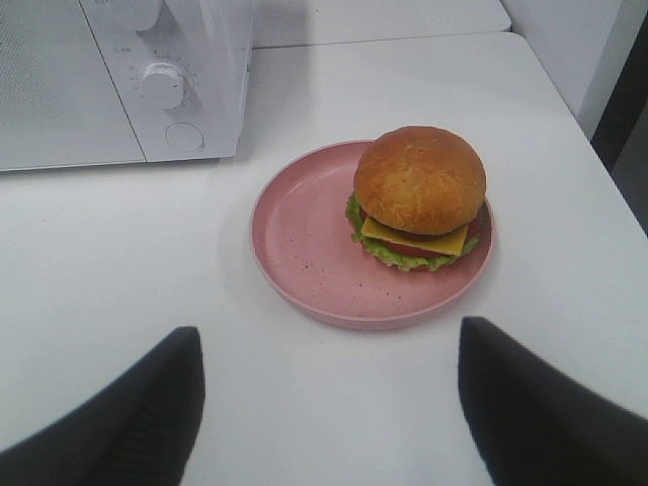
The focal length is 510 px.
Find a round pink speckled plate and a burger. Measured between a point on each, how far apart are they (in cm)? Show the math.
Round pink speckled plate: at (322, 272), depth ~ 42.6 cm
Burger: at (415, 205), depth ~ 35.9 cm
Gap across the image ~ 8.6 cm
Depth gap = 42.6 - 35.9 = 6.7 cm
Distance = sqrt(gap across the image**2 + depth gap**2) = sqrt(8.6**2 + 6.7**2) = 10.9 cm
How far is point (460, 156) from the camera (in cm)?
36.9
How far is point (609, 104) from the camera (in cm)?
54.1
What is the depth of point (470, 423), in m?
0.12
